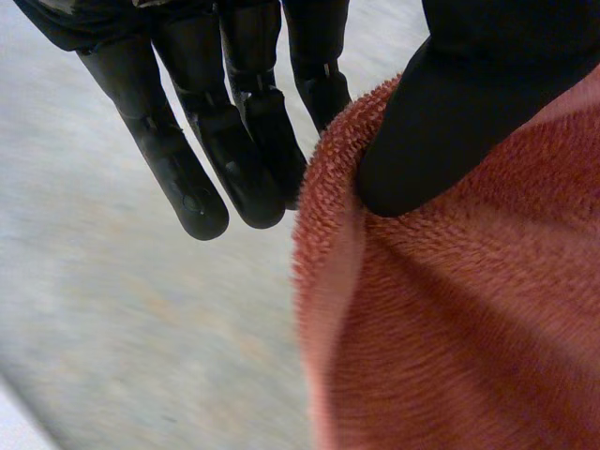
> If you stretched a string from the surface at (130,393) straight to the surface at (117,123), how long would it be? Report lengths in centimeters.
43.9 cm
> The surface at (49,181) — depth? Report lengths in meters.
0.614 m
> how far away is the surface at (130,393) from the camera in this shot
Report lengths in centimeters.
50.9 cm
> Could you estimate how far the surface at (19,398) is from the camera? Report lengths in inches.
20.4 in
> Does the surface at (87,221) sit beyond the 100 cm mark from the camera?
no
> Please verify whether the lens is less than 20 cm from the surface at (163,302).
no
